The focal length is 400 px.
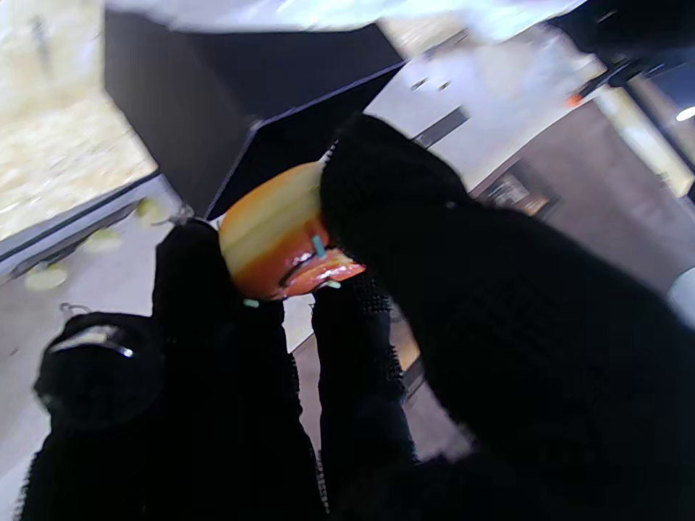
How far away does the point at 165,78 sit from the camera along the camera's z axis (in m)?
0.231

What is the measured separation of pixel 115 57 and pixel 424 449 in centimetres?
56.9

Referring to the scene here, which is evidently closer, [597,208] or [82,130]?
[82,130]

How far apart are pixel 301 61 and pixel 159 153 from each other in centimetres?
13.9

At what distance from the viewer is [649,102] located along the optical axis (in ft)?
4.019

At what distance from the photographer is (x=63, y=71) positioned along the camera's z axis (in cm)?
26.4

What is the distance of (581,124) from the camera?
39.50 inches

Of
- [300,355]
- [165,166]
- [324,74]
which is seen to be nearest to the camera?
[324,74]

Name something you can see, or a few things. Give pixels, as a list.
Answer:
- orange-glazed mini donut (279,238)

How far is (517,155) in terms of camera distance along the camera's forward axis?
0.951 meters

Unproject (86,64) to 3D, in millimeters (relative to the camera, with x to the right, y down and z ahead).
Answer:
(-198, -150, 274)

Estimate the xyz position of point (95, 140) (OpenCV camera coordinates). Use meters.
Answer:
(-0.251, -0.121, 0.363)

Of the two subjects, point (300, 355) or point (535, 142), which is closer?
point (300, 355)

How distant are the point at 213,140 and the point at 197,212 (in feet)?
0.281

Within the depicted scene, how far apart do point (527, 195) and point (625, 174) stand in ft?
0.857

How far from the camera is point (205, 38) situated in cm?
19.8

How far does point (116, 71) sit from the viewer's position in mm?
273

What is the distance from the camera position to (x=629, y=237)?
39.06 inches
